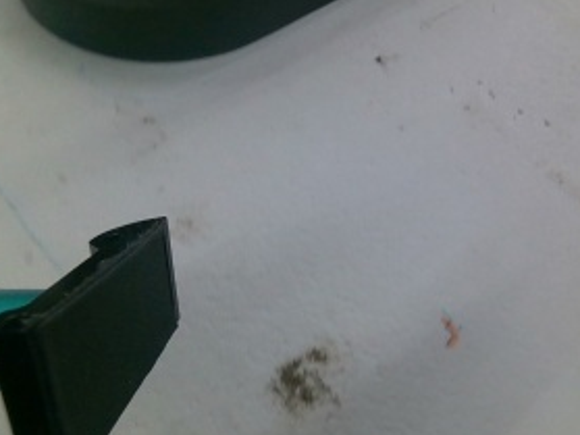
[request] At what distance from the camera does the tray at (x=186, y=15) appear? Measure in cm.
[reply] 19.9
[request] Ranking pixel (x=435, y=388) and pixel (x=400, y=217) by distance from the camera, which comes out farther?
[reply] pixel (x=400, y=217)
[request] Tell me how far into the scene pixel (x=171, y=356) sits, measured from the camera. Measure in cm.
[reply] 15.6
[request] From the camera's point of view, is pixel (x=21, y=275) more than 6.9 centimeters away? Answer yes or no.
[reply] Yes.
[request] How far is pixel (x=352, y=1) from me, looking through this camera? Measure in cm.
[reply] 24.4
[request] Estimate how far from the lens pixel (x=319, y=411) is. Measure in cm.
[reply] 14.8
